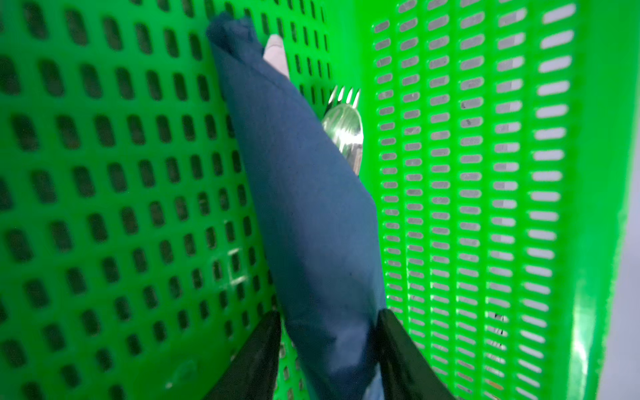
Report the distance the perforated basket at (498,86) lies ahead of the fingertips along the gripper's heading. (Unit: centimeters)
6.7 cm.

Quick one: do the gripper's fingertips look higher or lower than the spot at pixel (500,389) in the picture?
Higher.

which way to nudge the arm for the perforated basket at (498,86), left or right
Right.

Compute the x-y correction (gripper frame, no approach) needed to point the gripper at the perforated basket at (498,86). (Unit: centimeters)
9.3 cm right; 8.3 cm up.

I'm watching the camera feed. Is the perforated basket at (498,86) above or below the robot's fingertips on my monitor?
Above.

